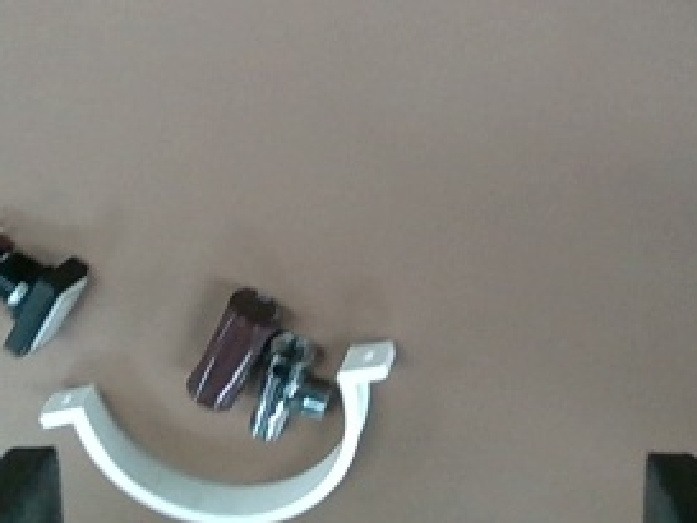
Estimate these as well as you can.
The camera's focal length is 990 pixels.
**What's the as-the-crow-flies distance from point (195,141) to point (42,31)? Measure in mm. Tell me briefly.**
About 91 mm, straight-line.

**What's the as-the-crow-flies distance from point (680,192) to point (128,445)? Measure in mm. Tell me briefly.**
About 338 mm, straight-line.

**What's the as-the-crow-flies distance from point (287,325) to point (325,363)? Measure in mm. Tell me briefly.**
About 30 mm, straight-line.

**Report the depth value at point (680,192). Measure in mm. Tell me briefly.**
Roughly 465 mm from the viewpoint.

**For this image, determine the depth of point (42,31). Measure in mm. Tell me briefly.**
Depth: 481 mm.

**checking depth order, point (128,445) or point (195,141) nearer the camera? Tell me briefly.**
It's point (195,141).

